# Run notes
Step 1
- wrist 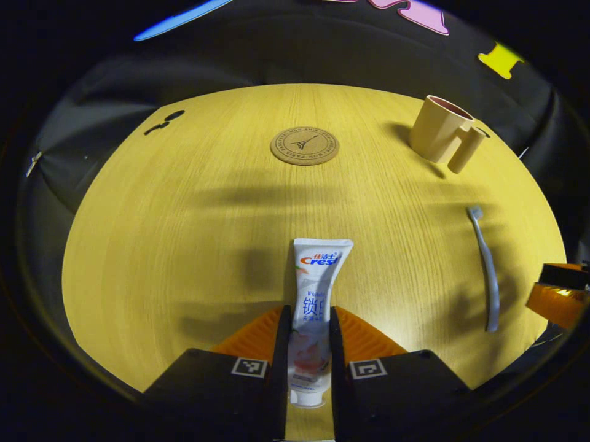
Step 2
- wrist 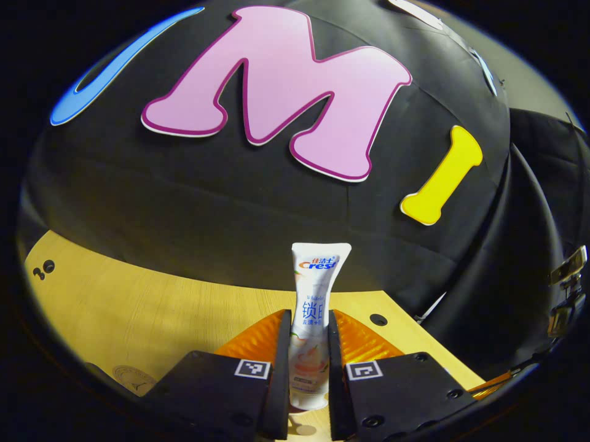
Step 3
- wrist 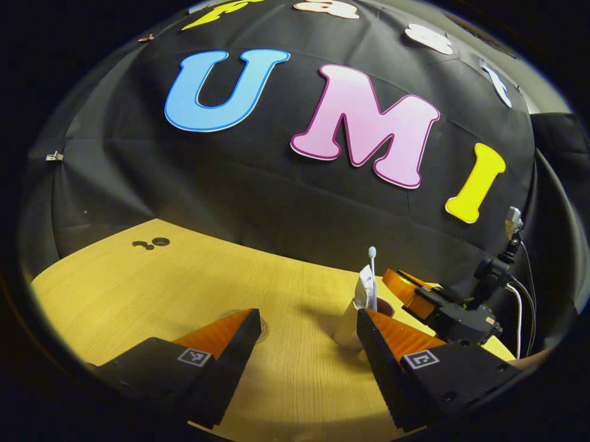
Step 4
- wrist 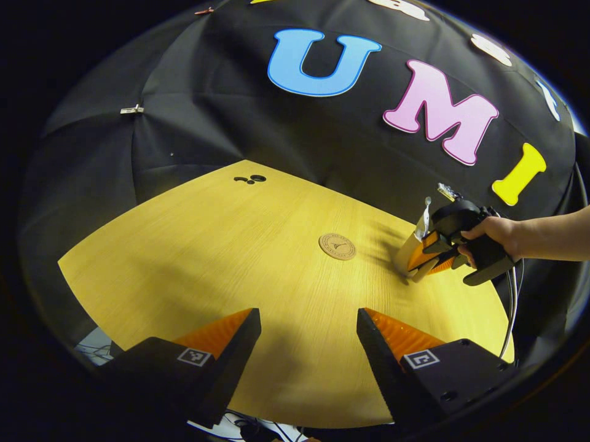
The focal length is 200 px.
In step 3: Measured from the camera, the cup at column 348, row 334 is 10.0 inches away.
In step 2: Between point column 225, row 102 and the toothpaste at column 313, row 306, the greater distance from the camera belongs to point column 225, row 102.
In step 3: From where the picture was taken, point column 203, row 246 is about 19.4 inches away.
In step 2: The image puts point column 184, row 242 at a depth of 12.5 inches.
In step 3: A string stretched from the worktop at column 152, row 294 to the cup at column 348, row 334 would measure 13.4 inches.
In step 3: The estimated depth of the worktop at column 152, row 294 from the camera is 10.0 inches.
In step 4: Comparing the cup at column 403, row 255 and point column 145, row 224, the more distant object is the cup at column 403, row 255.
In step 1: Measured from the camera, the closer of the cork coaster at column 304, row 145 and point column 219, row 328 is point column 219, row 328.
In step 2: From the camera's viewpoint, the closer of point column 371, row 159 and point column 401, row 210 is point column 371, row 159.
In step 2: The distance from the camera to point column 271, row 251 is 14.5 inches.
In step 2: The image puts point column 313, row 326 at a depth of 4.3 inches.
